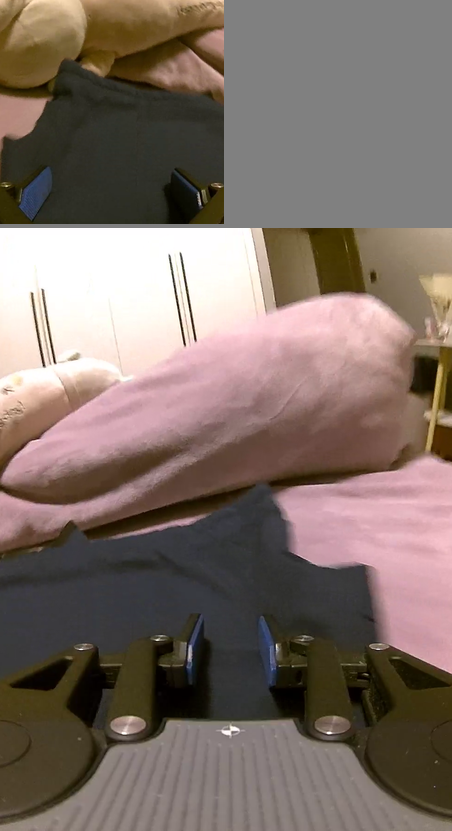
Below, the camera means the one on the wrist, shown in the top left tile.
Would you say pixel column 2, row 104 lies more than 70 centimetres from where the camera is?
No
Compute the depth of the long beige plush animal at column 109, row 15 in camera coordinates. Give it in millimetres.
349 millimetres
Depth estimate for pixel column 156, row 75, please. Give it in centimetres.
43.1 centimetres
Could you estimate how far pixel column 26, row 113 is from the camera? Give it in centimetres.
29.7 centimetres
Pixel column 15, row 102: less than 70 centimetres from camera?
Yes
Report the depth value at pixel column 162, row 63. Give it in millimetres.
433 millimetres
